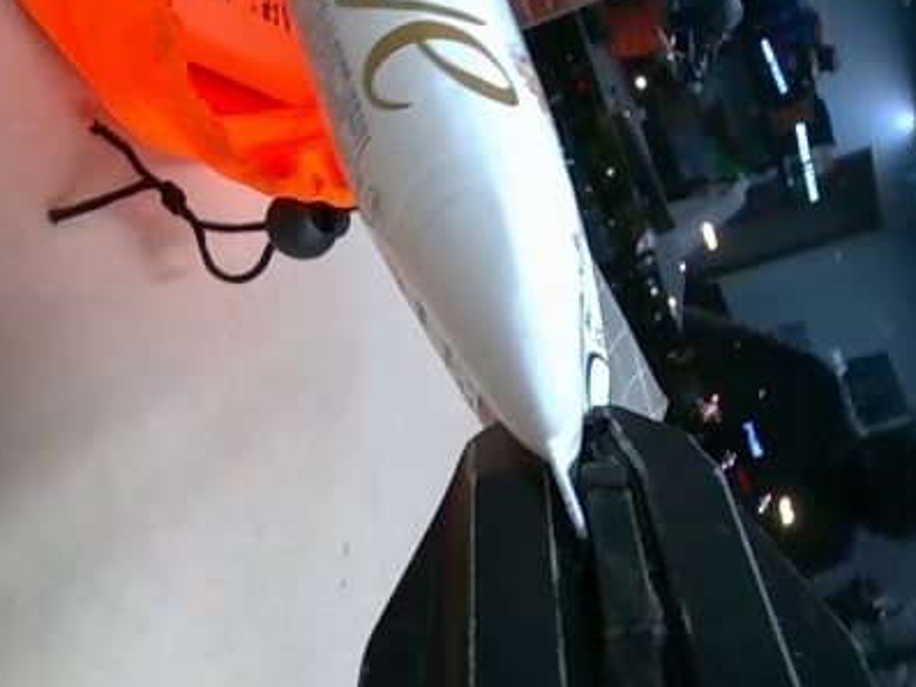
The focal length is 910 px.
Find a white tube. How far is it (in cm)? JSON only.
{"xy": [414, 44], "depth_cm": 10.0}
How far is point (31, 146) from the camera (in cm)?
19.4
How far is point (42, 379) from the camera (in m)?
0.176
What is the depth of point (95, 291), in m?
0.199
